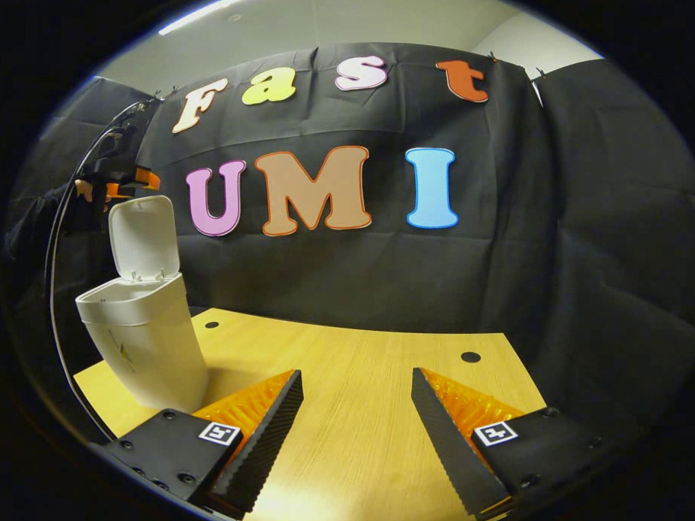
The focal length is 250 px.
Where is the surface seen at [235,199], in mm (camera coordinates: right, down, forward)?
(-387, -250, 784)

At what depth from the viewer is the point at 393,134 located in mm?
672

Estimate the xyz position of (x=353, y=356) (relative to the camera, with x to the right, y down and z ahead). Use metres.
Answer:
(0.016, 0.270, 0.576)

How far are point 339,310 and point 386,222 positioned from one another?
0.356 metres

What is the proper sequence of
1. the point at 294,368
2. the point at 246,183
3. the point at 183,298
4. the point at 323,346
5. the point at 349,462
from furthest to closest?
the point at 246,183
the point at 323,346
the point at 294,368
the point at 183,298
the point at 349,462

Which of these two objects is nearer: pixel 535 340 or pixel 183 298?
pixel 183 298

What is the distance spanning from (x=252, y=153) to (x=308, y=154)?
209mm

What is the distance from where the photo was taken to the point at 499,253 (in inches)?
26.86

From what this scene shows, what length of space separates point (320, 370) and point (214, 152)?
2.967ft

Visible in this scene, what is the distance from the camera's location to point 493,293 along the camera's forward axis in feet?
2.314

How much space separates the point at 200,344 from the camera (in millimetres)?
607

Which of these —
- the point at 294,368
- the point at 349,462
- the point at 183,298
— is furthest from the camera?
the point at 294,368

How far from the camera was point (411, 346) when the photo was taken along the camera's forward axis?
2.006 ft

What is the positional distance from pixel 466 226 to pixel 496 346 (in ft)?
1.350

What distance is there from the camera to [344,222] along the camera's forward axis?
0.746 metres

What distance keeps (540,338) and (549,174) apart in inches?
27.41

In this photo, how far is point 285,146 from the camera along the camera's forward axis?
28.63 inches

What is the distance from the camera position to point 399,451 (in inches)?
10.23

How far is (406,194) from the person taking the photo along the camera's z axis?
2.302 ft

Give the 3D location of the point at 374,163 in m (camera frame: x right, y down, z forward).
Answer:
(0.080, -0.335, 0.697)

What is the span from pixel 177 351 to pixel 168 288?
0.407 feet
